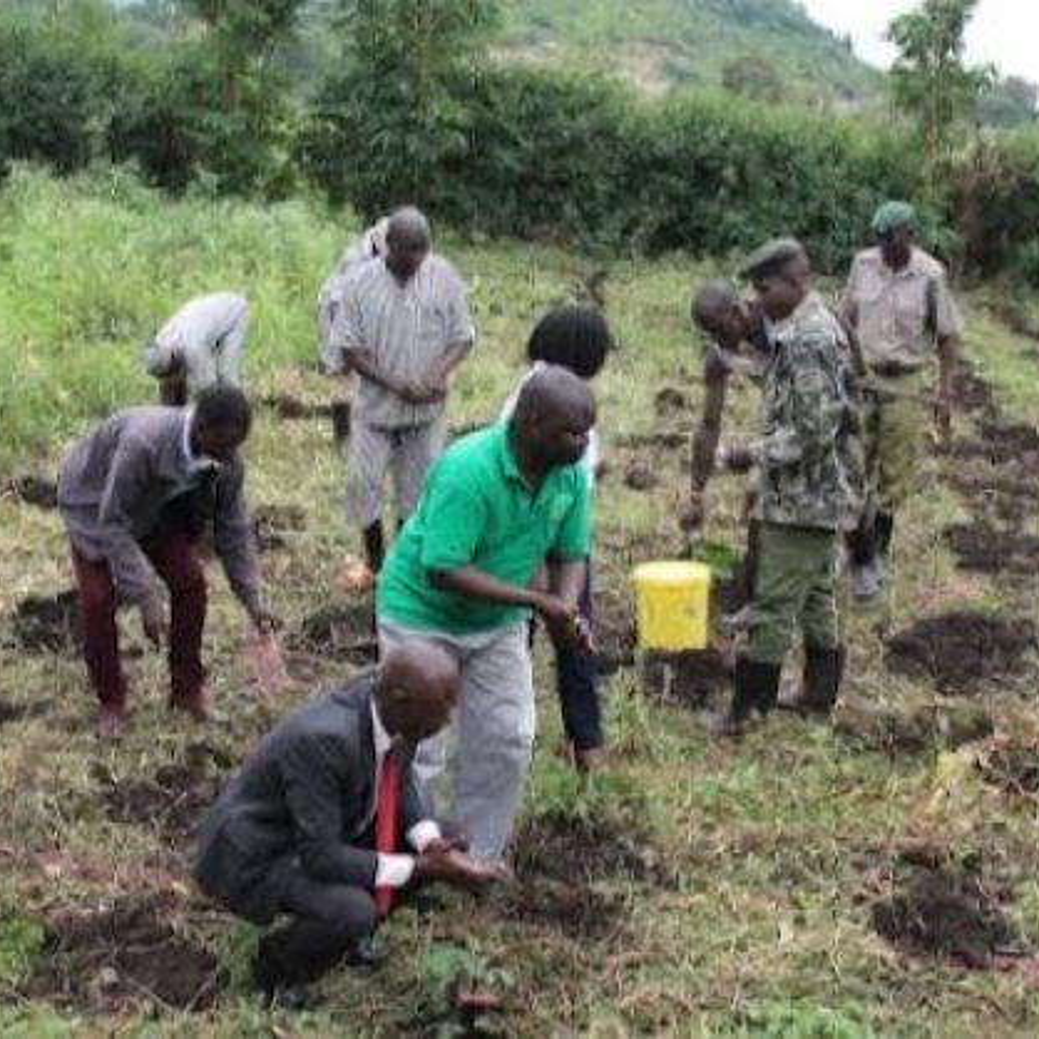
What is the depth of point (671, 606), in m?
5.87
